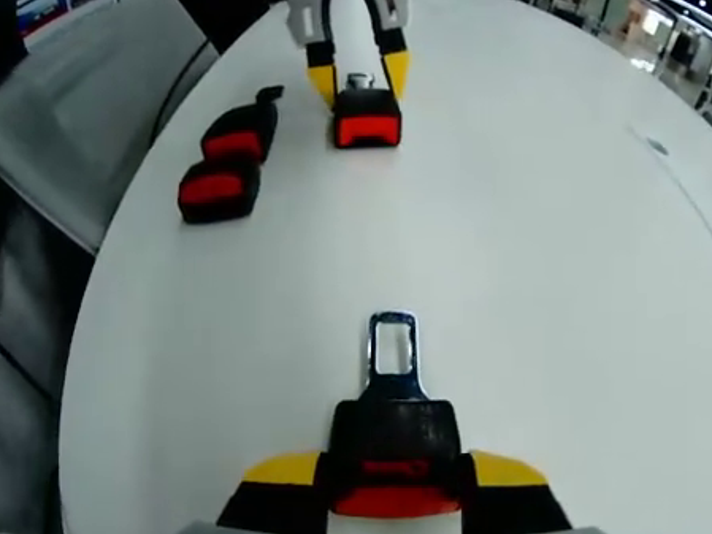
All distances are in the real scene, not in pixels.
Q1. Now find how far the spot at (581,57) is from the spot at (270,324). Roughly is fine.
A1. 32 in.

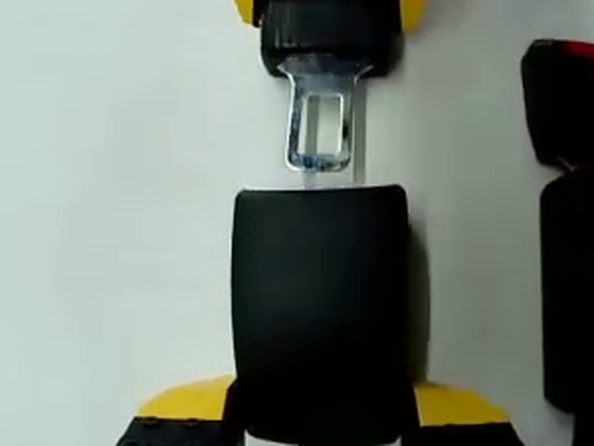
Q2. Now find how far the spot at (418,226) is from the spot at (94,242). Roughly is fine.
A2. 5 in.

